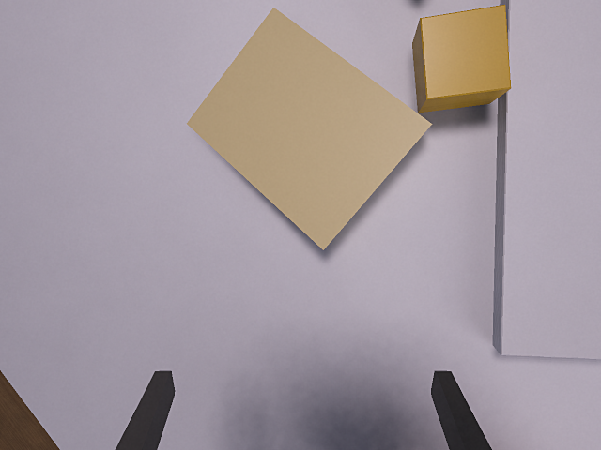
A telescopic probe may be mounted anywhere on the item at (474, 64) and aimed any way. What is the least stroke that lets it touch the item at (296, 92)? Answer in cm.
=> 0.4
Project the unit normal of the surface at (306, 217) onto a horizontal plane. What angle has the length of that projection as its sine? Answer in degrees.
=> 13
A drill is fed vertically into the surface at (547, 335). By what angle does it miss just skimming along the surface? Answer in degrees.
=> 90
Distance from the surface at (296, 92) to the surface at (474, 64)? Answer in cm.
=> 8.7
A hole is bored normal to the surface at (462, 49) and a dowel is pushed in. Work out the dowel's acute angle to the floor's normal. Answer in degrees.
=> 0
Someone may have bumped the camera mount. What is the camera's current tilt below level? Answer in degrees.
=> 80
